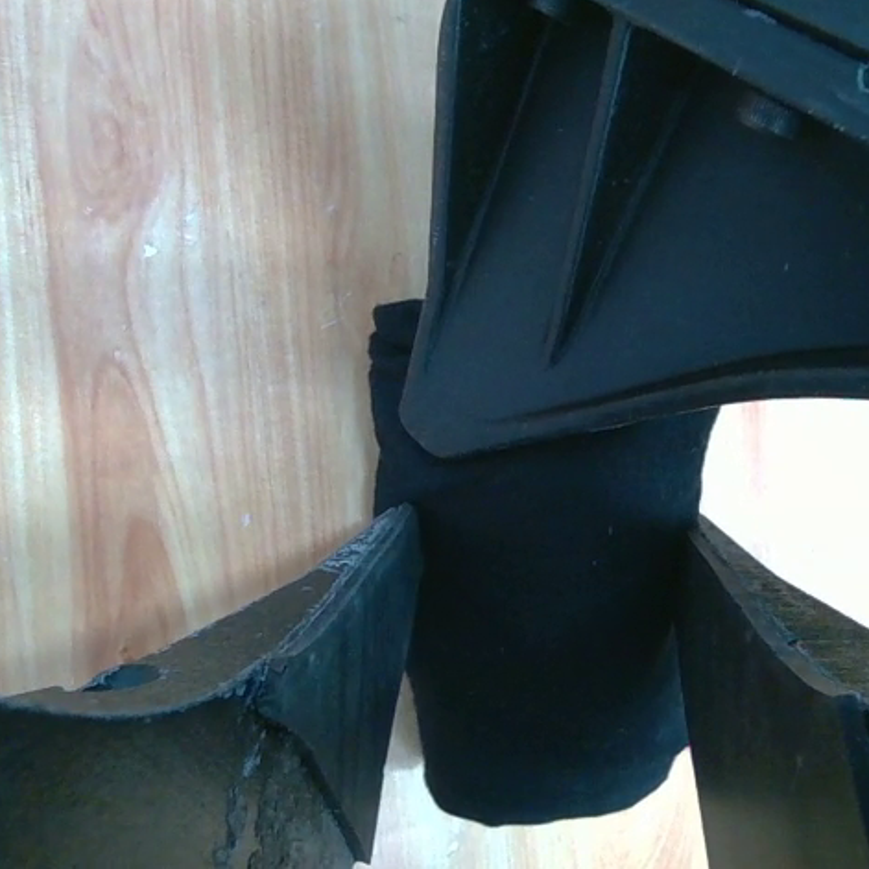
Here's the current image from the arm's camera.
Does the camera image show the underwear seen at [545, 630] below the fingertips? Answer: yes
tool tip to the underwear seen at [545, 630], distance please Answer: 2.1 centimetres
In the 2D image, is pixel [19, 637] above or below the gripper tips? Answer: below
